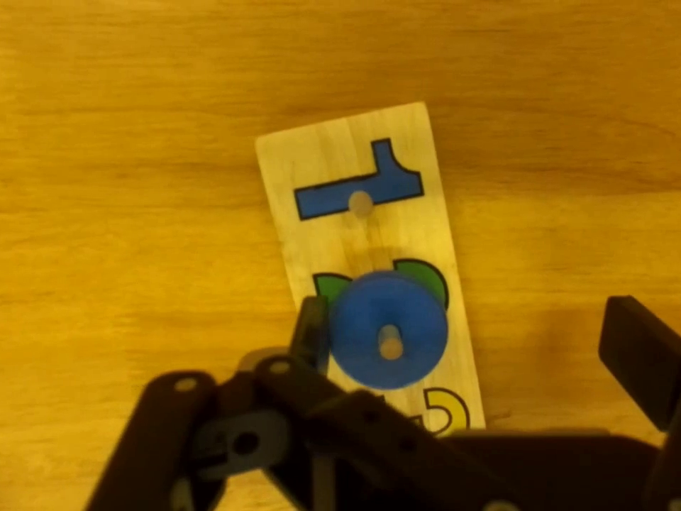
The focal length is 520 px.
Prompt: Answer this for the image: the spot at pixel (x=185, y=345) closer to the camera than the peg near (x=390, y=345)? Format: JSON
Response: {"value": false}

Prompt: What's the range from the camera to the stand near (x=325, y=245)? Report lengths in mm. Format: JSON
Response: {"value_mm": 175}

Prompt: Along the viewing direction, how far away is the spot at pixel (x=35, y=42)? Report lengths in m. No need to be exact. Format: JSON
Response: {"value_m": 0.17}

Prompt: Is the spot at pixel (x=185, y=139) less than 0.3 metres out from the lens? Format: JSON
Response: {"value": true}

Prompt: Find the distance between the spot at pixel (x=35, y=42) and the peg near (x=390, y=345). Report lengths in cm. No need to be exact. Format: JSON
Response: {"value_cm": 14}

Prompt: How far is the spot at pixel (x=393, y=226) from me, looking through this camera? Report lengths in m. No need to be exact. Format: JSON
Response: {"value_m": 0.17}

